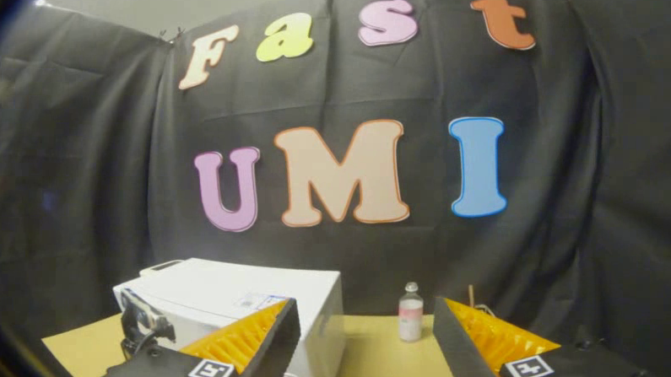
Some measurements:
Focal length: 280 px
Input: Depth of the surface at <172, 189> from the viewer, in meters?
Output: Looks like 0.927 m.
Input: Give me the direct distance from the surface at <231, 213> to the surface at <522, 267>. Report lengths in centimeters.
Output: Around 91.7 cm, point to point.
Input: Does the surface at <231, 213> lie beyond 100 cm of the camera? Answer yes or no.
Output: no
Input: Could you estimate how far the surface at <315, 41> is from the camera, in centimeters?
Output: I'd say 74.9 cm.
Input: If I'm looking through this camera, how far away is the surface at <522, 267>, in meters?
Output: 0.606 m.
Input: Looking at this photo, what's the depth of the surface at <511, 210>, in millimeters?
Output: The surface at <511, 210> sits about 599 mm away.
